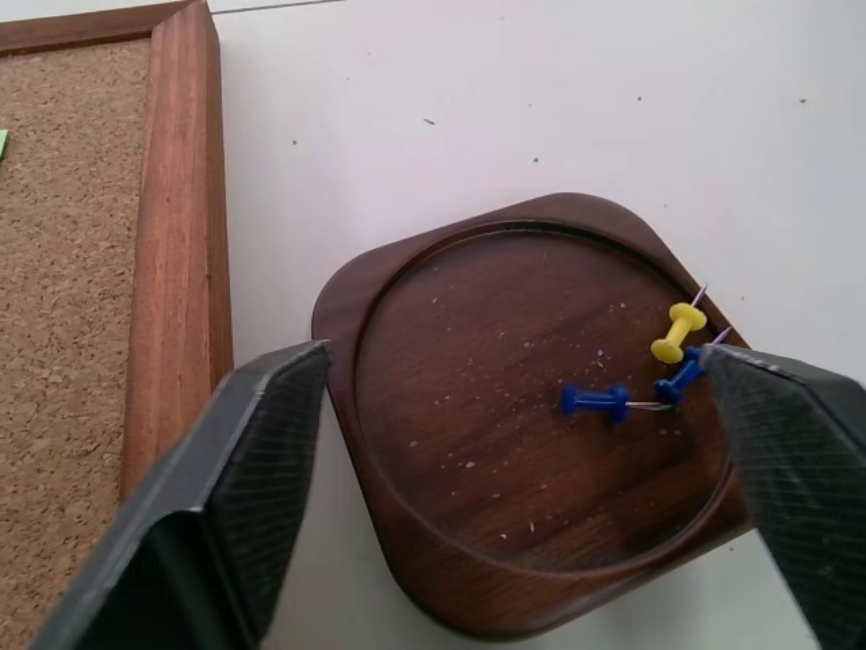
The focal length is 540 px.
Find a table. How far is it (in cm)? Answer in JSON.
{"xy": [447, 121], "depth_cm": 18.1}
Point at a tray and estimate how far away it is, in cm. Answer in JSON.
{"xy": [406, 408], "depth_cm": 12.0}
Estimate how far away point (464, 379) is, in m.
0.125
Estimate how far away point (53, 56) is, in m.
0.183
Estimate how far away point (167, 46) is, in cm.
18.3
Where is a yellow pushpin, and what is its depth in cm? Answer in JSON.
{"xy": [675, 331], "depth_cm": 12.8}
